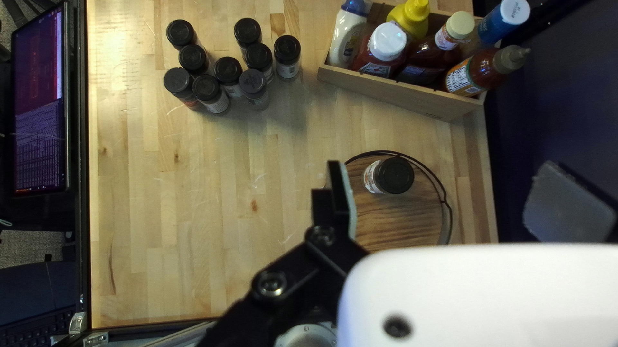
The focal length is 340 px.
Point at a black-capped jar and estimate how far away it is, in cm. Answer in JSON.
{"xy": [228, 69], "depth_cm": 54.6}
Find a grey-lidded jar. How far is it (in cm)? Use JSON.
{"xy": [252, 77], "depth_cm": 54.2}
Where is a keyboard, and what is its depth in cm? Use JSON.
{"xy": [26, 332], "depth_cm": 77.3}
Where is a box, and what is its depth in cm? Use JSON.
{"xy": [441, 105], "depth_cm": 59.2}
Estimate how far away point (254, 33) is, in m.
0.554
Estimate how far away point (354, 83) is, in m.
0.621
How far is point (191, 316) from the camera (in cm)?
61.8
